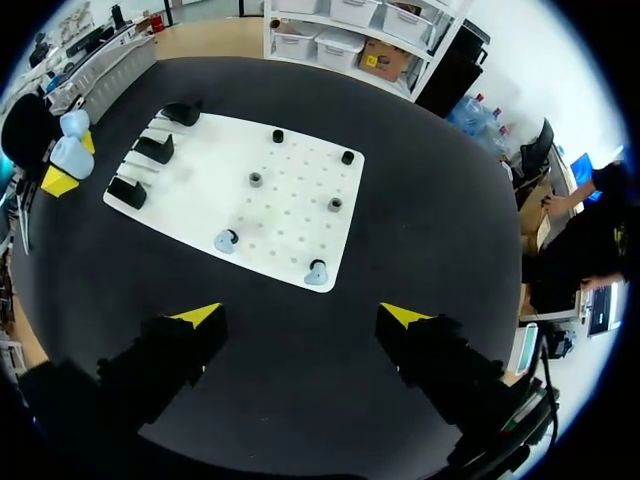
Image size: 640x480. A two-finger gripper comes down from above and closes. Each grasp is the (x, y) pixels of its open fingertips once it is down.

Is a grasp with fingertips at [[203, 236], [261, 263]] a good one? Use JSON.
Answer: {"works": true}

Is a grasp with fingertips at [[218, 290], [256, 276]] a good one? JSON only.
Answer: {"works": false, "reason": "misses"}

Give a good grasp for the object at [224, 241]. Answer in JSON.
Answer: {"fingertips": [[211, 255], [247, 240]]}

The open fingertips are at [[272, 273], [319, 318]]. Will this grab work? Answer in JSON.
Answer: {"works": false, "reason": "slips"}

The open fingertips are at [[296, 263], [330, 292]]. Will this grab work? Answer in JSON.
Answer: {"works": true}

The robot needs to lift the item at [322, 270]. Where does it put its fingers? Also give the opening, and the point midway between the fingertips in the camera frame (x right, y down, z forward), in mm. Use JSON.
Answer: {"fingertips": [[291, 257], [335, 297]], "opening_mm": 50, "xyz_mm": [5, 38, 175]}

